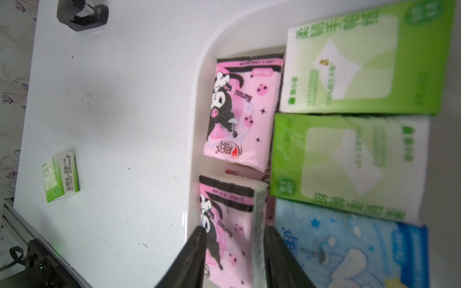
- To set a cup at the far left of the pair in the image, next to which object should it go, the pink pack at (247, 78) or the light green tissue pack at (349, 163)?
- The pink pack.
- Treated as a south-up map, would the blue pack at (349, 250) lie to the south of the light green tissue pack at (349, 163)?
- No.
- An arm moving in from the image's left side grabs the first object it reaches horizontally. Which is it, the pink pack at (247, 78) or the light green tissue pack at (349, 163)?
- The pink pack.
